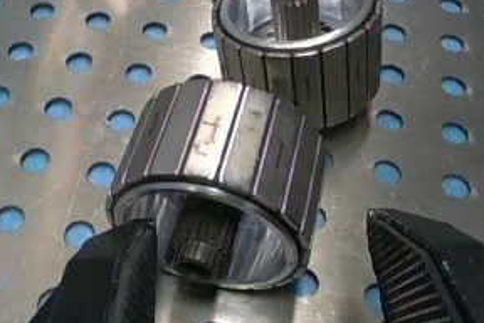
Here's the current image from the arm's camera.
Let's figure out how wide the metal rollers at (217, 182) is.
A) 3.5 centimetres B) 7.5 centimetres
A

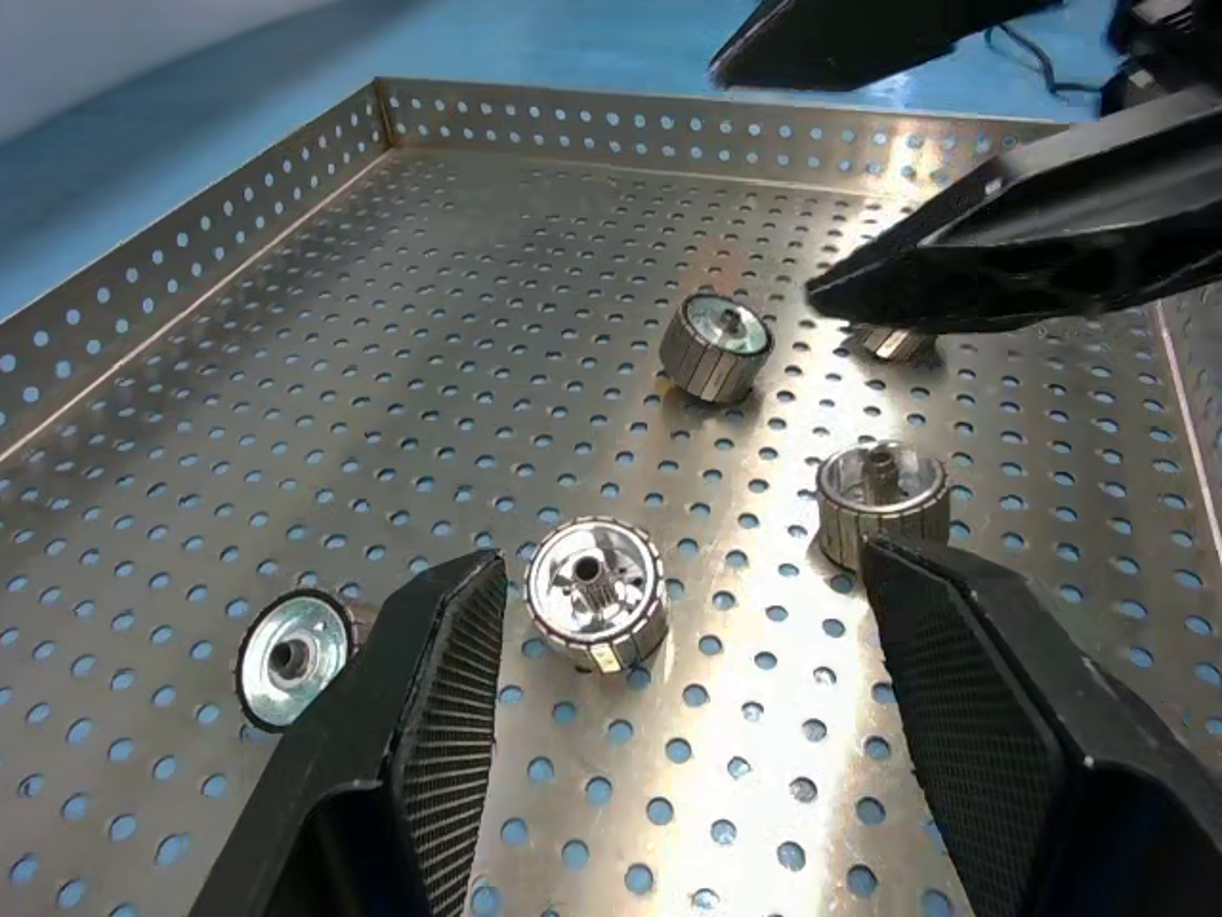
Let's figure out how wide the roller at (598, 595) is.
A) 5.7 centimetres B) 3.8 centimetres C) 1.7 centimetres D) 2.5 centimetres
B

